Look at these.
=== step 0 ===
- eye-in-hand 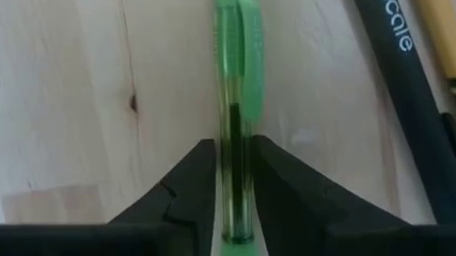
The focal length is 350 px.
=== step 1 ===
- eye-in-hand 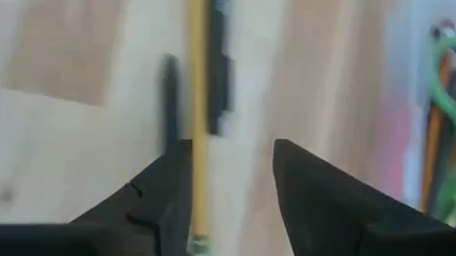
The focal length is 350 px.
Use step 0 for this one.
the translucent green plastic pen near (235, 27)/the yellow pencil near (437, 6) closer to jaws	the translucent green plastic pen
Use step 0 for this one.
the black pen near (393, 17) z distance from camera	3.4 inches
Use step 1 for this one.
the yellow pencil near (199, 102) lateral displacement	left 0.5 inches
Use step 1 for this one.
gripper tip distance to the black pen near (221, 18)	3.9 inches
